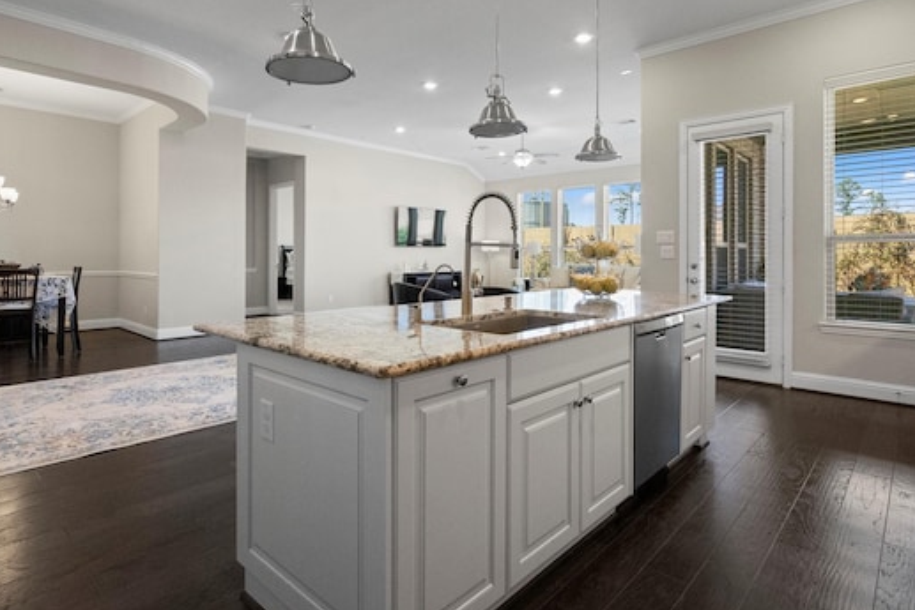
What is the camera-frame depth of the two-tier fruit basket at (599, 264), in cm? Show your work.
Edge pixels: (596, 239), (596, 295)
Real size across the line of sight ~ 32.1 cm
Size in pixels = 295 - 239 = 56 px
Focal length ~ 520 px
Depth = focal length * real size / size in pixels = 520 * 32.1 / 56 = 298.1 cm
